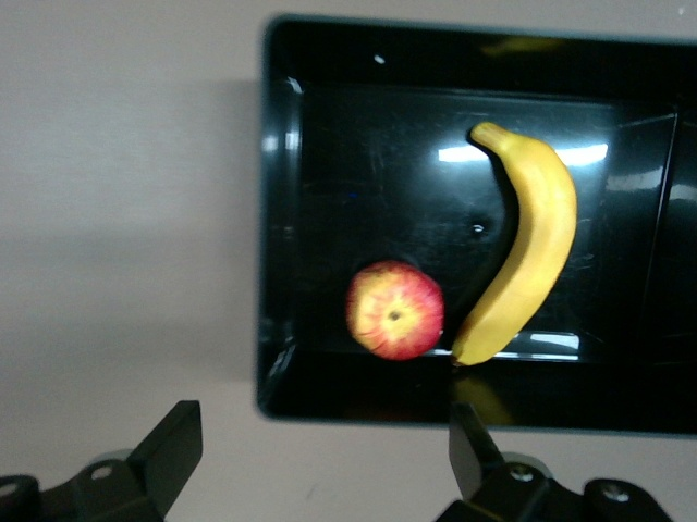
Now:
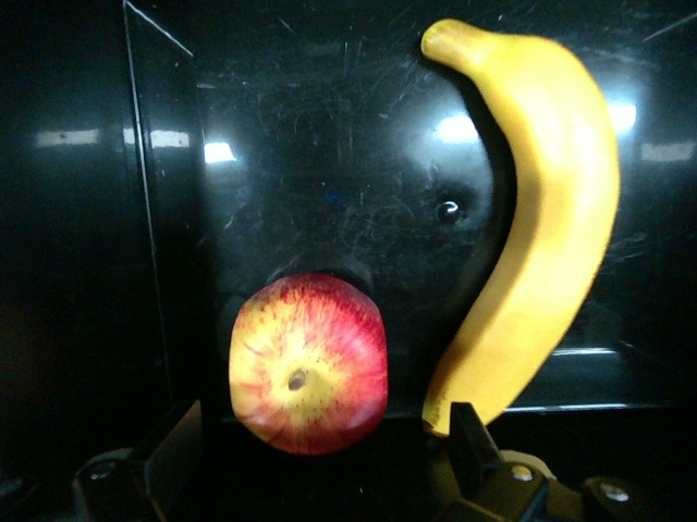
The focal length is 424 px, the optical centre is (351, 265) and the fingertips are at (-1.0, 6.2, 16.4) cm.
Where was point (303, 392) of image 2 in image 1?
[398, 322]
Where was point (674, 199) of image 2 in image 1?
[611, 236]
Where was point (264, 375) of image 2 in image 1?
[379, 311]
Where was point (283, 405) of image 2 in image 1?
[387, 328]
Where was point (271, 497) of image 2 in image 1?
[365, 386]
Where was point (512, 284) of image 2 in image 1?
[512, 276]
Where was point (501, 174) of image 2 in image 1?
[509, 211]
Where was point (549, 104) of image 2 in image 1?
[541, 179]
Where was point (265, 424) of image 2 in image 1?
[375, 338]
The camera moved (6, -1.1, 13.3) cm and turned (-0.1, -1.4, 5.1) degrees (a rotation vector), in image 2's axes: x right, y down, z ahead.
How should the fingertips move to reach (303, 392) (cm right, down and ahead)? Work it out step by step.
In image 1: (398, 322)
Lens distortion: small
Without the rotation = (398, 322) rotated by (0.1, 1.4, -5.1) degrees = (413, 317)
Shift in x = 413 - 303 = 110 px
Pixels from centre = 413 - 351 = 62 px
Depth = (focal length * move right - pixels from centre * move ahead) / shift = (424 * 6 - 62 * 13.3) / 110 = (2544 - 824.6) / 110 = 1719.4 / 110 = 15.6 cm
Right of the camera = (x - centre x) * depth / focal length = (303 - 351) * 15.6 / 424 = -1.8 cm
Down from the camera = (y - centre y) * depth / focal length = (392 - 265) * 15.6 / 424 = 4.7 cm
From the fingertips = (right, down, depth) - fingertips = (-1.8, 4.7, 15.6) - (-1.0, 6.2, 16.4) = (-0.8, -1.5, -0.8) cm
Would the fingertips close on that exact spot? maybe
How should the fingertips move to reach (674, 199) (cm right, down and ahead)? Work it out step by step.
In image 1: (611, 236)
Lens distortion: small
Without the rotation = (611, 236) rotated by (0.1, 1.4, -5.1) degrees = (622, 211)
Shift in x = 622 - 674 = -52 px
Pixels from centre = 622 - 351 = 271 px
Depth = (focal length * move right - pixels from centre * move ahead) / shift = (424 * 6 - 271 * 13.3) / (-52) = (2544 - 3604.3) / (-52) = -1060.3 / (-52) = 20.4 cm
Right of the camera ~ 15.7 cm
Down from the camera ~ -3.2 cm
From the fingertips = (right, down, depth) - fingertips = (15.7, -3.2, 20.4) - (-1.0, 6.2, 16.4) = (16.7, -9.4, 4.0) cm
Would the fingertips close on that exact spot? no
